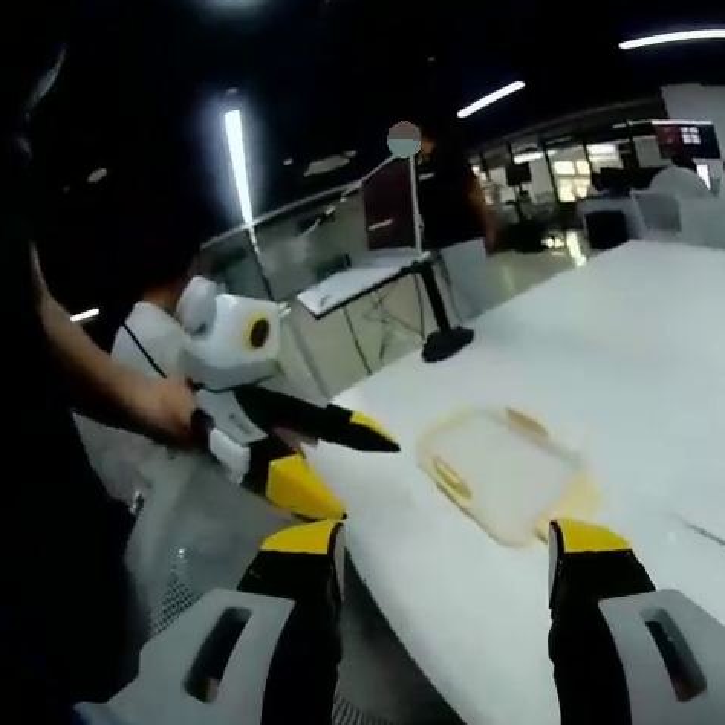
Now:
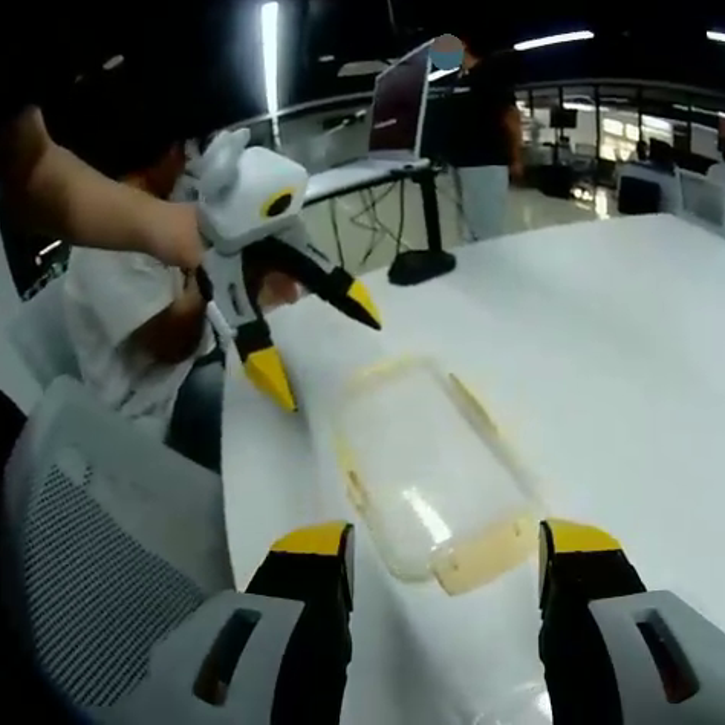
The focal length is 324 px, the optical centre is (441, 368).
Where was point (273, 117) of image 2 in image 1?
[249, 227]
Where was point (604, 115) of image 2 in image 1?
[554, 158]
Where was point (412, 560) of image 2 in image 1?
[514, 531]
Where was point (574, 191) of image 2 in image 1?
[546, 242]
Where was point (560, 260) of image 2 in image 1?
[553, 311]
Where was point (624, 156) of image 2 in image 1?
[582, 193]
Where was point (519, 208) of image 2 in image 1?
[499, 272]
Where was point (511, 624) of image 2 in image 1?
hidden
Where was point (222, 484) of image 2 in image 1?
hidden
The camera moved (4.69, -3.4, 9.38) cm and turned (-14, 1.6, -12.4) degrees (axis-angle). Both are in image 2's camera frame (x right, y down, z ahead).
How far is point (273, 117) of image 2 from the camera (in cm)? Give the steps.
Match in image 1: (249, 227)
Lens distortion: too large to triangulate
Depth by eye ≈ 304.8 cm
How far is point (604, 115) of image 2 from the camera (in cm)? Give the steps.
Match in image 1: (554, 158)
Lens distortion: too large to triangulate
Depth by eye ≈ 306.4 cm
